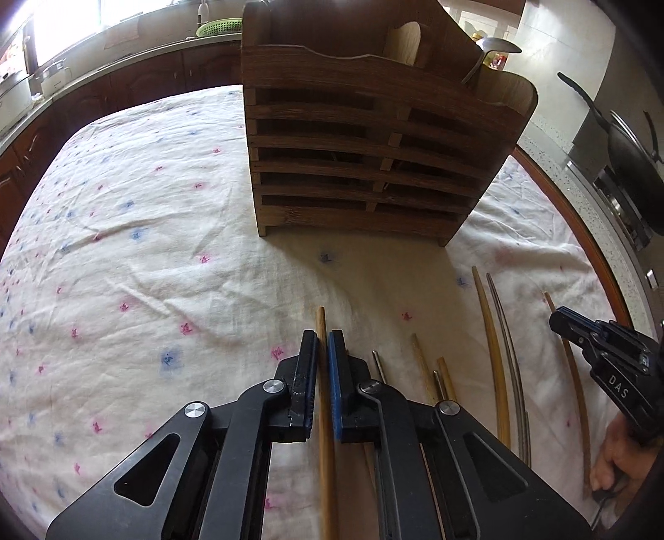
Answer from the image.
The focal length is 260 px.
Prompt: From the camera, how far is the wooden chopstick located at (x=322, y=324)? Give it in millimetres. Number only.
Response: 132

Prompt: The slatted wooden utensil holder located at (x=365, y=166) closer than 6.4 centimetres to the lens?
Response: No

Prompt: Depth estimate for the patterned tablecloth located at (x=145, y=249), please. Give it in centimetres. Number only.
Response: 14.4

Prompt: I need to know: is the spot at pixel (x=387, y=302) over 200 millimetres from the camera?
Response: No

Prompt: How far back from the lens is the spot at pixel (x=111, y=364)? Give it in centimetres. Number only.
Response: 10.1

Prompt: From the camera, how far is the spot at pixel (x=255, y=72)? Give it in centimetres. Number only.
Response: 7.7

